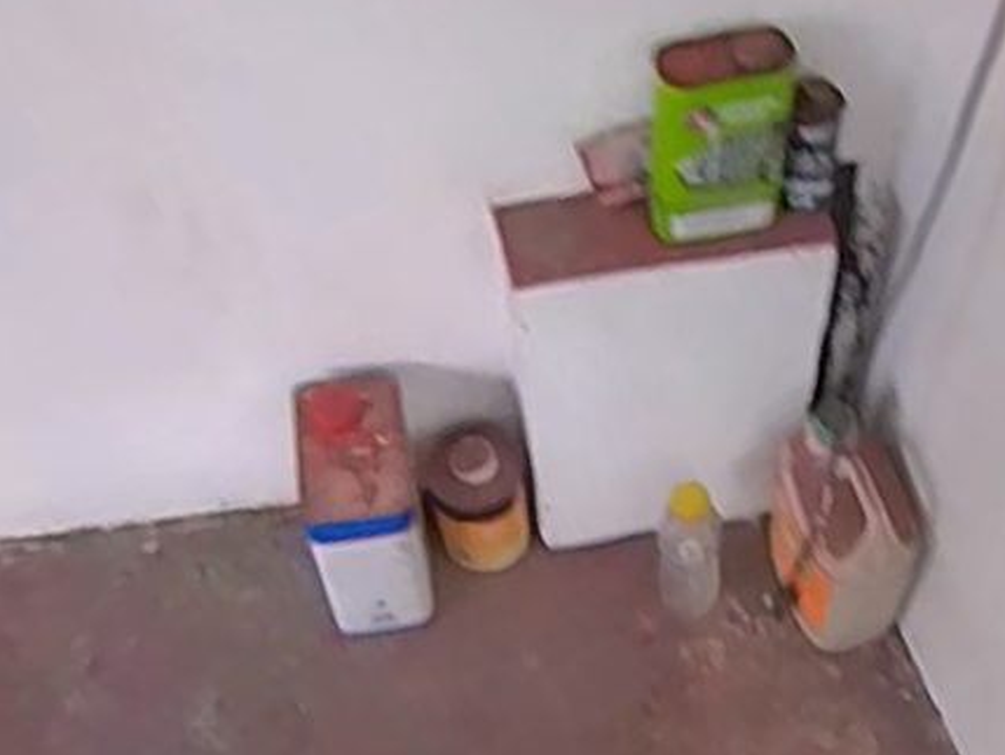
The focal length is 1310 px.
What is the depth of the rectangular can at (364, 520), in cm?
138.9
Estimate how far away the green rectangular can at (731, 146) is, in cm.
110.3
